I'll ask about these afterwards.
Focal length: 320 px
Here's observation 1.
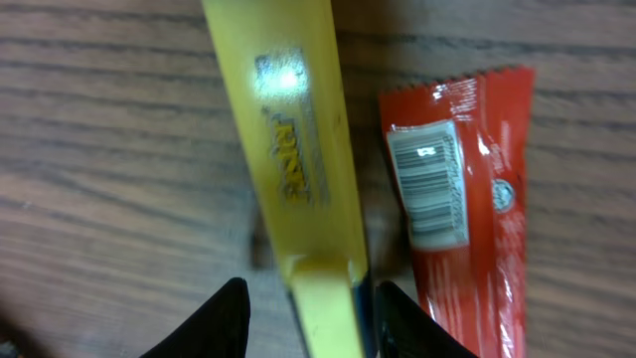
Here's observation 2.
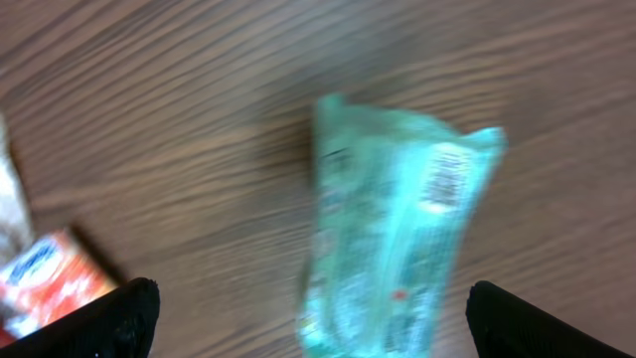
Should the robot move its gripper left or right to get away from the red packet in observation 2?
Right.
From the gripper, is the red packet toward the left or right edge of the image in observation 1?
Right.
